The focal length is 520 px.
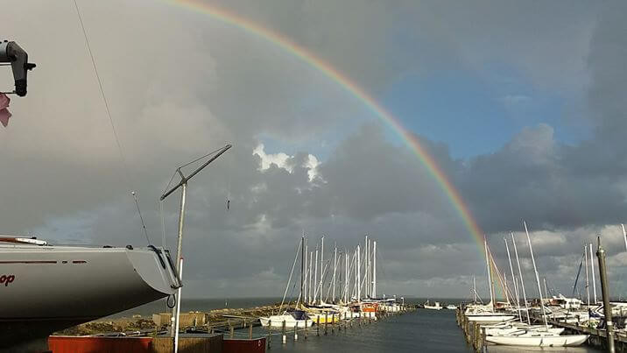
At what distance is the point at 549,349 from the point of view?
60531 mm

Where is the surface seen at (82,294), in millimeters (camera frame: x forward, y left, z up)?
(15320, 6785, -3476)

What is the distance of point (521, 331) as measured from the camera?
65.0m

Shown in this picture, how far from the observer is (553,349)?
201 ft

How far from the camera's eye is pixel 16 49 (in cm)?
1432

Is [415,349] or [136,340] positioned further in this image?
[415,349]

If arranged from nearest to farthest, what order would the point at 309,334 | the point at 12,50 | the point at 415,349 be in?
1. the point at 12,50
2. the point at 415,349
3. the point at 309,334

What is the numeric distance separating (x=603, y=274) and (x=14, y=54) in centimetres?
2301

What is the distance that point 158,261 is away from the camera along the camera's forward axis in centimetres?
1688

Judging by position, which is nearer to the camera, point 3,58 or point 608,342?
point 3,58

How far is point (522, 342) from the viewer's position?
205 feet

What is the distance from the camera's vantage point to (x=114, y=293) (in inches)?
623

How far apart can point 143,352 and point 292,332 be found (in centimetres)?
5673

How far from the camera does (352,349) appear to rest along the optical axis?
2458 inches

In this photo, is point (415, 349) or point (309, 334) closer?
point (415, 349)

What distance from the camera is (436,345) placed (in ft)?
231

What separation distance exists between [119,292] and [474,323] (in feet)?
173

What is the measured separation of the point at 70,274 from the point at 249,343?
1191 centimetres

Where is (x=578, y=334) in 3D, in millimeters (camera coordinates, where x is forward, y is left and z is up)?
(70000, -35590, -21178)

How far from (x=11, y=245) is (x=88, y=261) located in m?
2.47

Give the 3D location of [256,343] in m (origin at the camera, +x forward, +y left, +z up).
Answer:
(25.25, 2.78, -8.11)

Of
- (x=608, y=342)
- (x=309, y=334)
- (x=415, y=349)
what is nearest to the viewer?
(x=608, y=342)

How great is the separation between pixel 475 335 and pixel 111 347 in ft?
149
